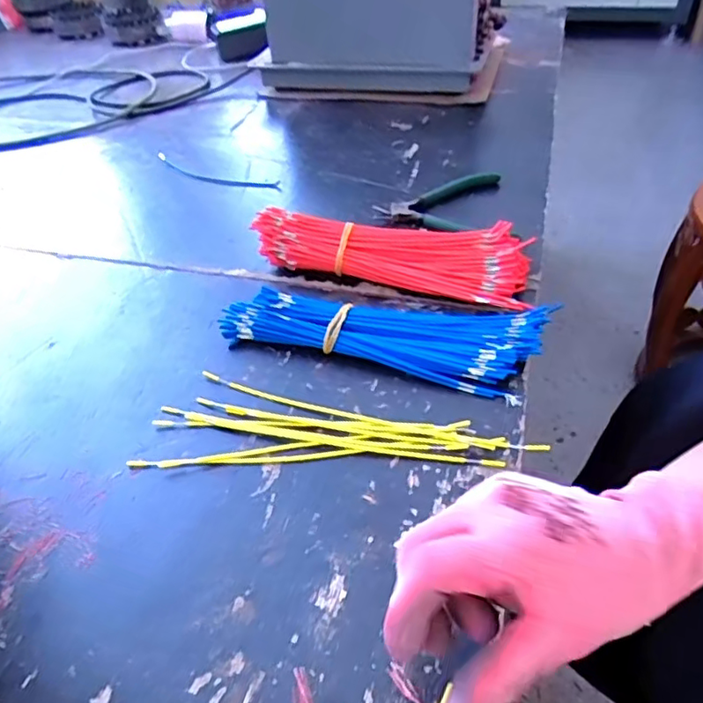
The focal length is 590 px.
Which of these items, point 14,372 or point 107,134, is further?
point 107,134

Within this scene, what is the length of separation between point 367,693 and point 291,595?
0.068 meters

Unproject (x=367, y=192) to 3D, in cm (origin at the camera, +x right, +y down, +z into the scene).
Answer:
(1.8, -17.9, 66.3)

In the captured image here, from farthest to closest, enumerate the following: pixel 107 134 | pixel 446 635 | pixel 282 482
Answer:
pixel 107 134 → pixel 282 482 → pixel 446 635

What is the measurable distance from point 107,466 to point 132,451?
1.9cm

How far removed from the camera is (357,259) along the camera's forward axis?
527mm

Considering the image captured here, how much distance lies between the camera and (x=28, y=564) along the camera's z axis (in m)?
0.367

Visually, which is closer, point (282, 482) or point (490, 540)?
point (490, 540)

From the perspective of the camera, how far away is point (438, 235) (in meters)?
0.529

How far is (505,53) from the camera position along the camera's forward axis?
0.935 metres

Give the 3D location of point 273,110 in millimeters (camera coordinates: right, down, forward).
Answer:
(-117, -361, 882)

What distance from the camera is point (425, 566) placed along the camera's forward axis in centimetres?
23.9

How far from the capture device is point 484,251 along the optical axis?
0.514 meters

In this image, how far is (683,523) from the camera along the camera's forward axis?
25.2 centimetres

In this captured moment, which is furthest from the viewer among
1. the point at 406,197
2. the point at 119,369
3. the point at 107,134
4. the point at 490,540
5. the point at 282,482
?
the point at 107,134

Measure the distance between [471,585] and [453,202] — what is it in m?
0.476

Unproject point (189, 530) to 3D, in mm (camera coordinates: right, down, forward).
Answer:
(-103, 114, 375)

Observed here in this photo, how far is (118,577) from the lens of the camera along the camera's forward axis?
1.168 feet

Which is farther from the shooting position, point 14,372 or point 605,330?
point 605,330

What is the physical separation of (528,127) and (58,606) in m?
0.734

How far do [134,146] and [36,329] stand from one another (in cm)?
37.9

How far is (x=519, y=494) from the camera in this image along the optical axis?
0.252 metres

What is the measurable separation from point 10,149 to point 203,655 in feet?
2.600
